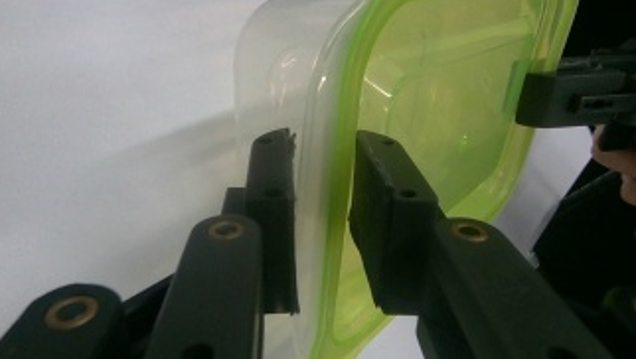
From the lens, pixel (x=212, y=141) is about 0.16m away.
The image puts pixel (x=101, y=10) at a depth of 0.14m.
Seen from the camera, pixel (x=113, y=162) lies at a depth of 0.14m.
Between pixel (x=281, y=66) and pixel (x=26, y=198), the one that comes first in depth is pixel (x=26, y=198).
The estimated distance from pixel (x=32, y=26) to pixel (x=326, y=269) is 0.12m.
